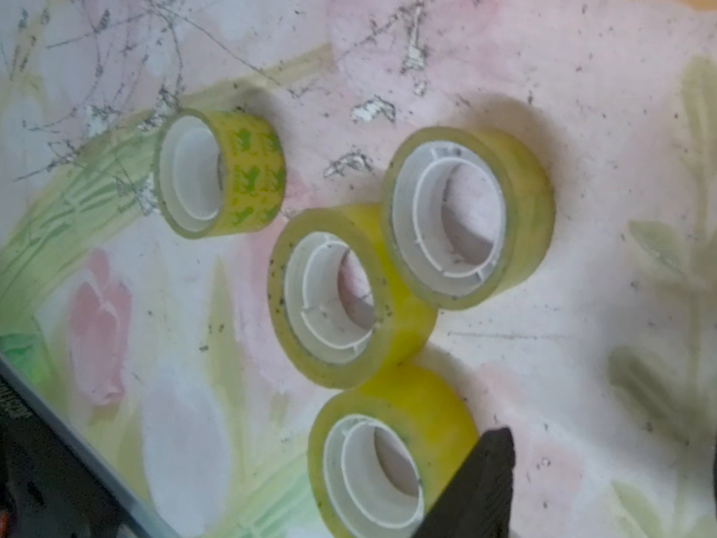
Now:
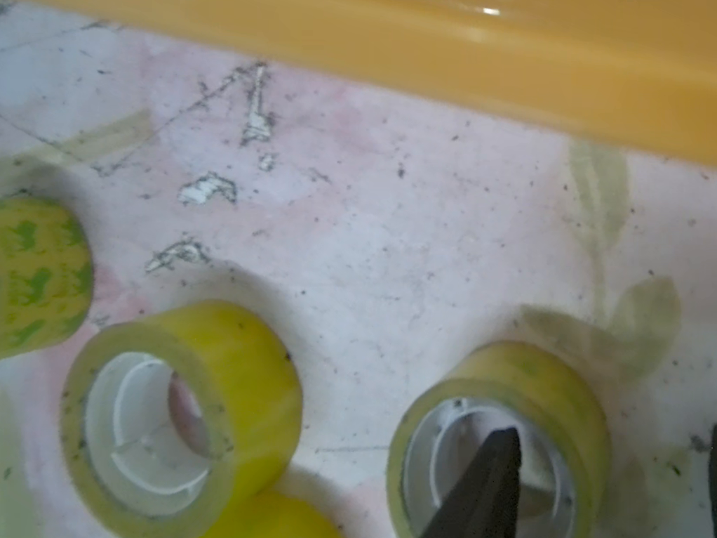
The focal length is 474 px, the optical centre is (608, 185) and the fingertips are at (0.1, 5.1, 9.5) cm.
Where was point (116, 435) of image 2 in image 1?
[304, 299]
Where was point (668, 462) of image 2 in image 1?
out of view
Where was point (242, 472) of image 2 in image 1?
[395, 338]
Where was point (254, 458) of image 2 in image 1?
[403, 330]
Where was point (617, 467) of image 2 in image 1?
[708, 375]
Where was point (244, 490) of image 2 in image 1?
[393, 356]
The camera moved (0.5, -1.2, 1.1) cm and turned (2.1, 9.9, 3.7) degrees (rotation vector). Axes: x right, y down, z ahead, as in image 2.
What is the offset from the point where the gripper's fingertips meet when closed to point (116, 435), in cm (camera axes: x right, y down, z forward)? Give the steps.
Same point in image 1: (304, 299)
Lens distortion: small
With the camera's turn undone = (304, 299) rotated by (-2.1, -9.9, -3.7) degrees = (178, 361)
Shift in y = 361 - 435 = -74 px
Pixels from centre = 361 - 185 = 176 px
Depth = (focal length × move down - pixels from centre × move ahead) / shift = (474 × (-1.2) - 176 × 1.1) / (-74) = (-568.8 - 193.6) / (-74) = -762.4 / (-74) = 10.3 cm
Right of the camera ≈ -10.7 cm
Down from the camera ≈ 5.1 cm
From the fingertips = (right, down, depth) - fingertips = (-10.7, 5.1, 10.3) - (0.1, 5.1, 9.5) = (-10.8, 0.0, 0.8) cm
Would closing now pinch that exact spot? no
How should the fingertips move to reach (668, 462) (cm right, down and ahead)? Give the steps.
Same point in image 1: out of view, so can't triangulate
Depth by eye ≈ 10.0 cm
Right of the camera ≈ 1.3 cm
Down from the camera ≈ 5.4 cm
From the fingertips = (right, down, depth) - fingertips = (1.3, 5.4, 10.0) - (0.1, 5.1, 9.5) = (1.2, 0.3, 0.5) cm
Would closing now pinch that exact spot? yes
